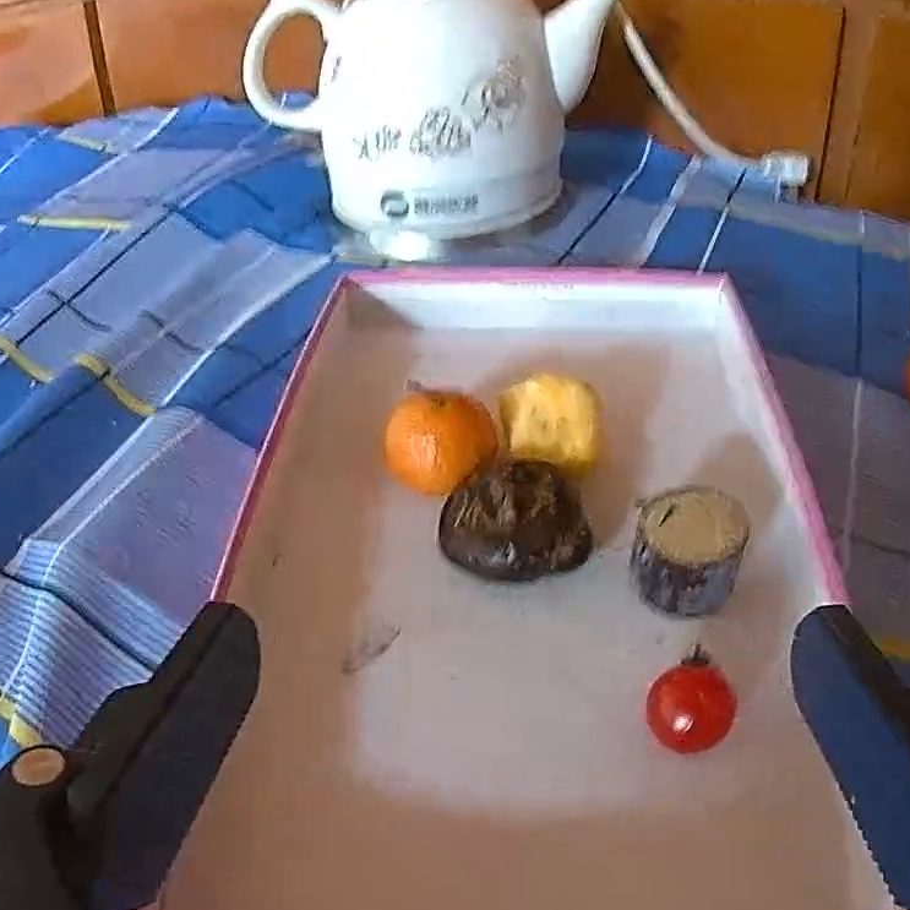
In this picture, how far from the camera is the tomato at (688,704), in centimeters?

19.0

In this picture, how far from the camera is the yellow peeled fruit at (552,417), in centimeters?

28.0

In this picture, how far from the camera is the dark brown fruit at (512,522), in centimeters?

23.8

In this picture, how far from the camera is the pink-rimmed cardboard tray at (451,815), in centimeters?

18.6

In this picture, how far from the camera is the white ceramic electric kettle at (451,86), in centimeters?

38.0

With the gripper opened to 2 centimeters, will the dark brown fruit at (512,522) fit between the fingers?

No.

